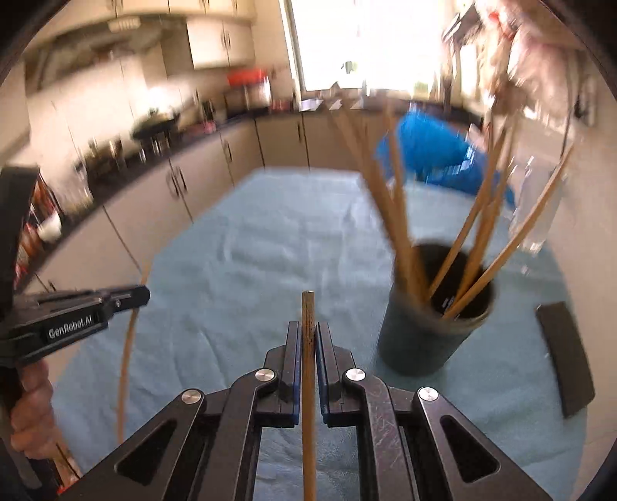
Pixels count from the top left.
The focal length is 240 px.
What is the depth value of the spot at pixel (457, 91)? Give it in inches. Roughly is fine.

Roughly 41 in.

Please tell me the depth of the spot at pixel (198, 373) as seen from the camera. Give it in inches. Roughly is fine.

8 in.

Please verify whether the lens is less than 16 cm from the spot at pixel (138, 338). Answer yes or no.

No

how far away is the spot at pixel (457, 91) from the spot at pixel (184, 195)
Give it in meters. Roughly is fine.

Best guess: 1.87 m.

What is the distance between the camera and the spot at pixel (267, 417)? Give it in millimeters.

It's about 64 mm away.

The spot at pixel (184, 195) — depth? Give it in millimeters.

1048 mm, roughly.

